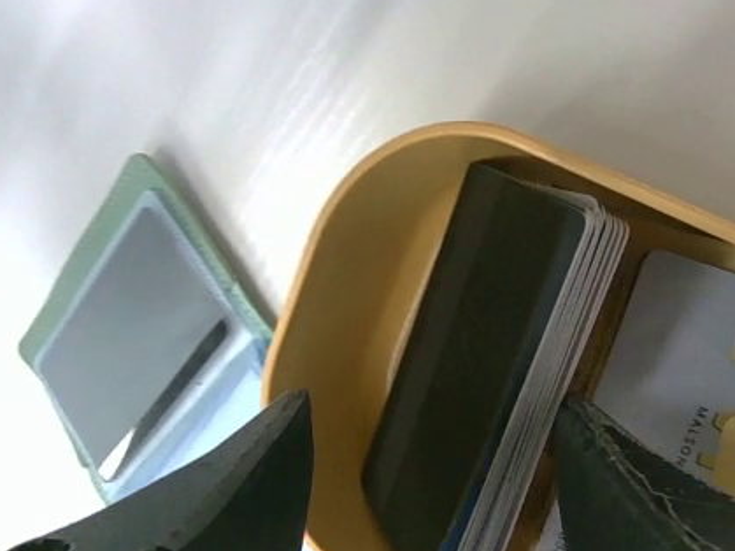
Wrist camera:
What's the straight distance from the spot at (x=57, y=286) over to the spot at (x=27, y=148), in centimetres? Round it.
around 6 centimetres

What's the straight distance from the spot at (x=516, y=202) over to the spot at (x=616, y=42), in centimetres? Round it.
around 6 centimetres

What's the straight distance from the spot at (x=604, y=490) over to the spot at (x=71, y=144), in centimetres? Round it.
around 25 centimetres

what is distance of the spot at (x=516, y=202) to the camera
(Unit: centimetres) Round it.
around 15 centimetres

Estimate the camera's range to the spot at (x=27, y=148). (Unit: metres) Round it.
around 0.31 metres

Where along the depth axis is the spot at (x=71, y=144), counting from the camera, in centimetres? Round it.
around 29 centimetres

